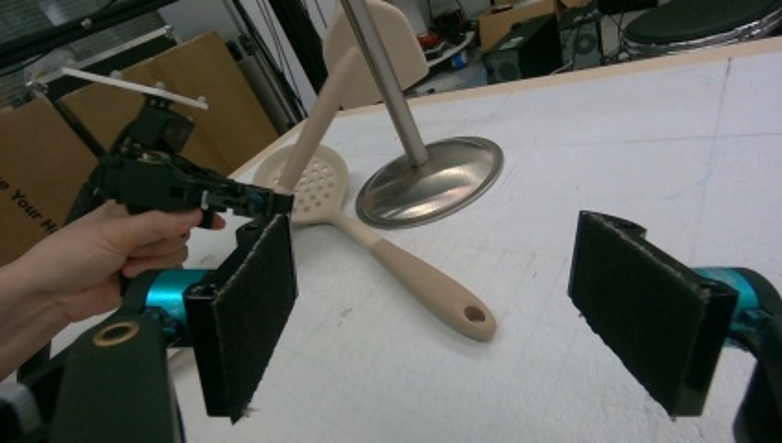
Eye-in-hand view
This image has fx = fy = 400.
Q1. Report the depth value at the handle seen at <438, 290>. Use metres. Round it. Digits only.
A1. 0.23

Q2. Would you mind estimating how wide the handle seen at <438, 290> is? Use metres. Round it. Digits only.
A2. 0.02

